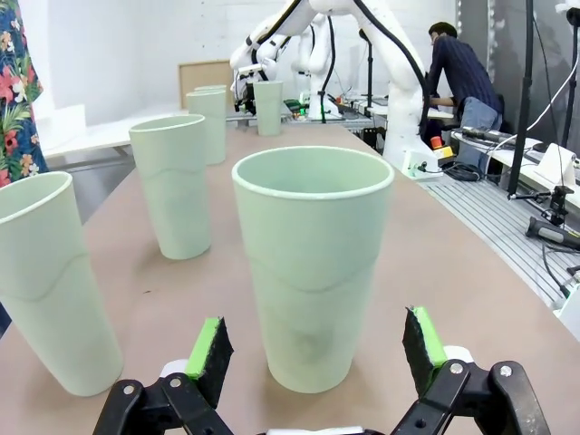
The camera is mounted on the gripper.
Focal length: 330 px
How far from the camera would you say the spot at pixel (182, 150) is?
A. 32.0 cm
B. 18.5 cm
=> A. 32.0 cm
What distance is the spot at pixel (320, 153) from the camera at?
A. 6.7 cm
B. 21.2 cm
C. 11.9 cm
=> B. 21.2 cm
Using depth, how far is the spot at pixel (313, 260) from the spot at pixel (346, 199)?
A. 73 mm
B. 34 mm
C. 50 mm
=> B. 34 mm
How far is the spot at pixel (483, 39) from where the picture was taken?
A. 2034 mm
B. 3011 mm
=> B. 3011 mm
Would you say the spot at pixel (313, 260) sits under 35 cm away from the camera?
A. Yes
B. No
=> A. Yes
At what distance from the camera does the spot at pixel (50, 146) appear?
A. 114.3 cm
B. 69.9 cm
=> A. 114.3 cm
